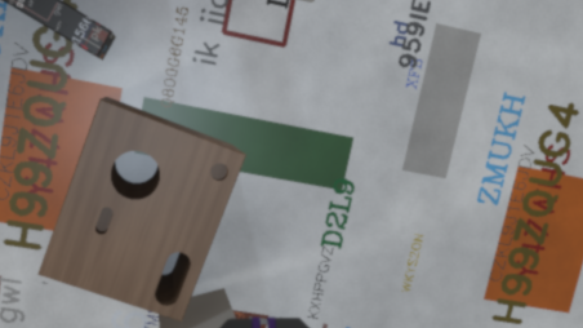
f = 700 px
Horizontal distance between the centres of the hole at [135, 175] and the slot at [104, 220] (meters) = 0.03
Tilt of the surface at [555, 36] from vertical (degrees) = 90
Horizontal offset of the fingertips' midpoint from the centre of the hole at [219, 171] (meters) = 0.02
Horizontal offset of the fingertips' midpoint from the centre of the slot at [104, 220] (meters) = 0.05
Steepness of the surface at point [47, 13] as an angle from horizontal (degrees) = 0
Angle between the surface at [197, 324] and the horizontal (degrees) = 90
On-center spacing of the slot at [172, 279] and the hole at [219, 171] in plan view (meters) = 0.06
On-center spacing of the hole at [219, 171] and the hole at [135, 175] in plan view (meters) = 0.04
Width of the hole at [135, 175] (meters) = 0.02
